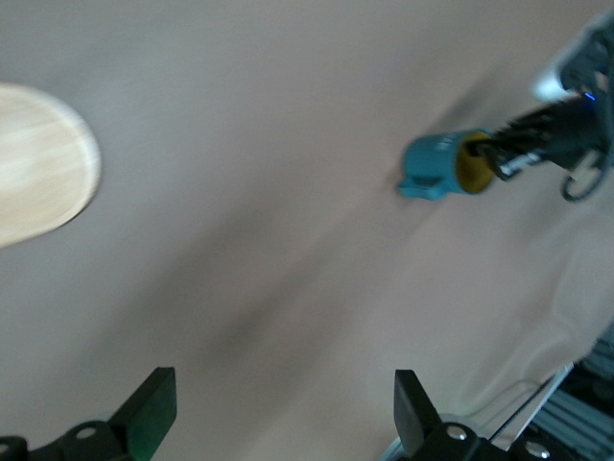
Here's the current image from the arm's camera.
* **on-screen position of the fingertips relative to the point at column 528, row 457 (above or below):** Above
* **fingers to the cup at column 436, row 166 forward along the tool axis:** 30.0 cm
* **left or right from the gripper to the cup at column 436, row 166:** Right
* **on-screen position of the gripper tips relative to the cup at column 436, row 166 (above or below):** Below
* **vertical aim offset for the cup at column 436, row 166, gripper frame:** Up by 11.9 cm
